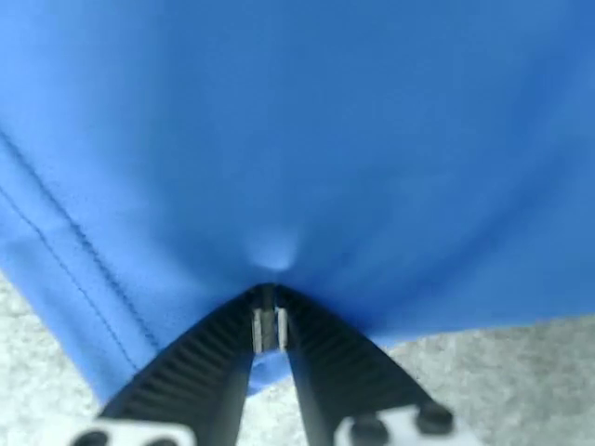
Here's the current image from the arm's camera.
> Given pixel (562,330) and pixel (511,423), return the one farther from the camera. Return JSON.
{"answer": "pixel (511,423)"}
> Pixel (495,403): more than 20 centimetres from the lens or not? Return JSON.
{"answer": false}
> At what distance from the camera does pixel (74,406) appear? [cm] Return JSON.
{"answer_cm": 13.6}
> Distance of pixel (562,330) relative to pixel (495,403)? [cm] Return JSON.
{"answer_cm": 3.8}
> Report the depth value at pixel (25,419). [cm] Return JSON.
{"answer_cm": 13.7}
